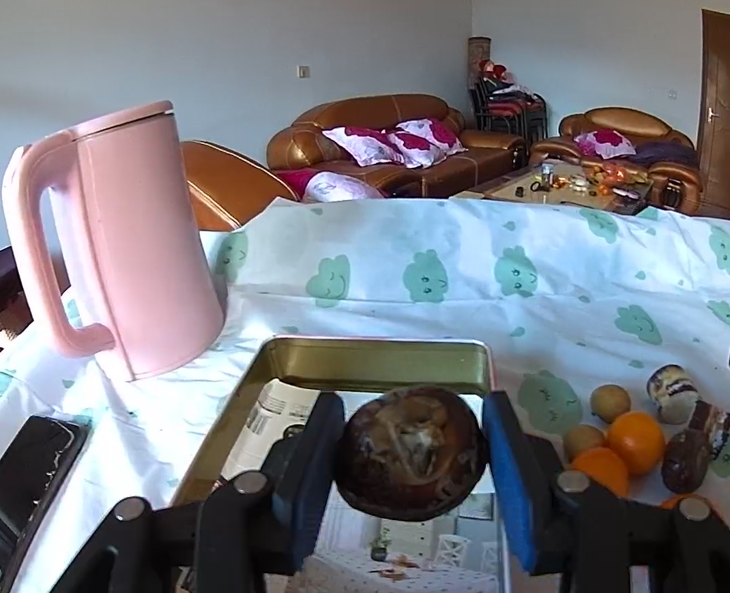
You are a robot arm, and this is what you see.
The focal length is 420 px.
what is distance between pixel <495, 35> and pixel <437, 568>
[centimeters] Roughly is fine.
494 centimeters.
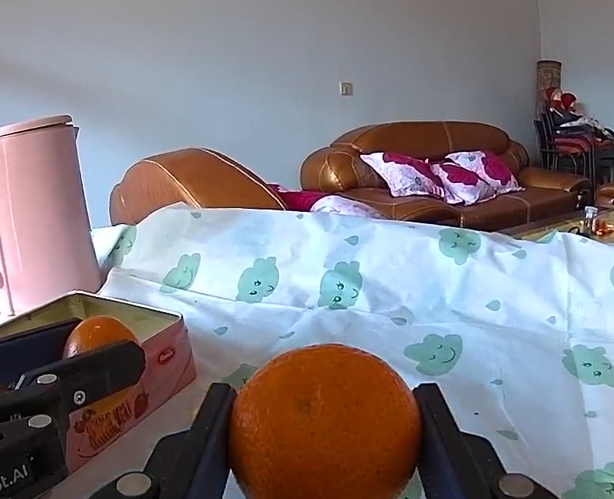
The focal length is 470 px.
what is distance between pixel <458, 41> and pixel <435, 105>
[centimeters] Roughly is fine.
66 centimeters.
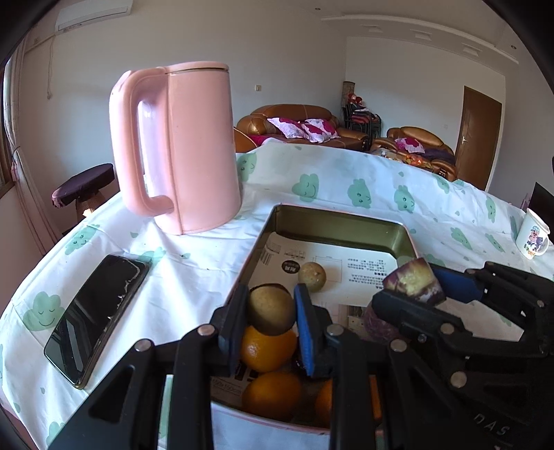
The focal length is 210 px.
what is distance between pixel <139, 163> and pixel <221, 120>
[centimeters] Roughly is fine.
11 centimeters.
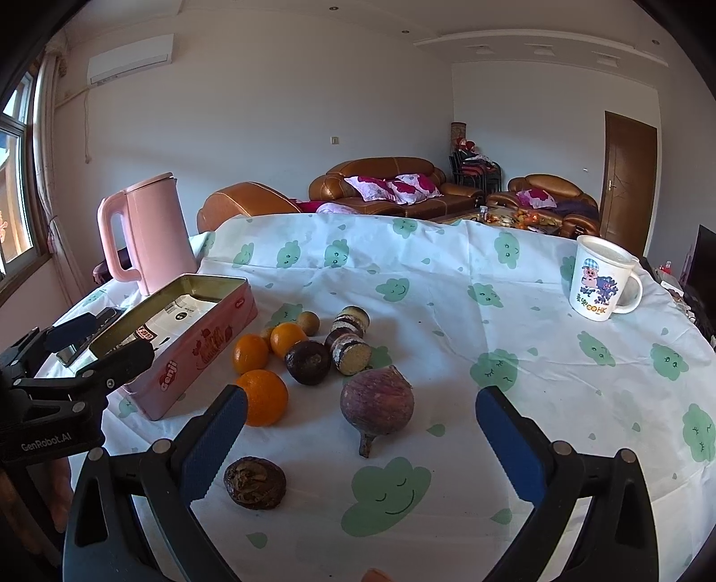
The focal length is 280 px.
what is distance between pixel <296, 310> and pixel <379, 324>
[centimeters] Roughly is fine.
10 centimeters.
